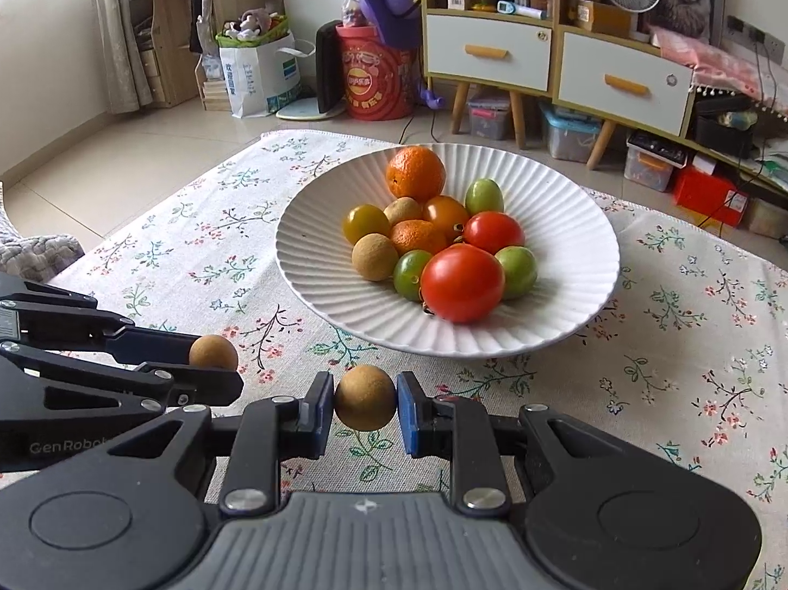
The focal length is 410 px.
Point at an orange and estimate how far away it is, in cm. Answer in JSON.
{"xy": [414, 172], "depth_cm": 25.9}
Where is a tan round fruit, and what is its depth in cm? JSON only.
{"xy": [366, 397], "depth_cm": 12.3}
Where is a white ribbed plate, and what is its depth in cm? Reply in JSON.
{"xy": [571, 238], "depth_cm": 23.1}
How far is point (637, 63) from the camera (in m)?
0.716
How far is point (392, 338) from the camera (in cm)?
17.3
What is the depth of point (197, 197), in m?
0.372
